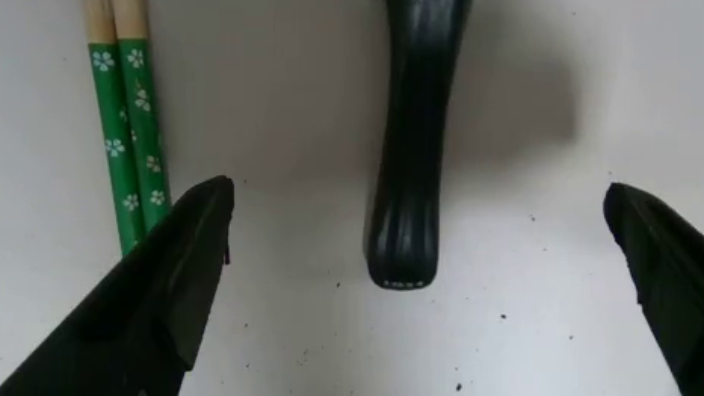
Query: is the point at (656, 46) further away than 6 centimeters from cam
(yes/no)
Result: yes
Query: is the point at (556, 74) further away than 40 centimeters from cam
(yes/no)
Result: no
Query: is the point at (219, 129) further away than 30 centimeters from cam
(yes/no)
Result: no
Query: is the point at (606, 123) further away than 6 centimeters from cam
(yes/no)
Result: yes
Query: is the point at (234, 123) further away than 20 centimeters from cam
(yes/no)
Result: no
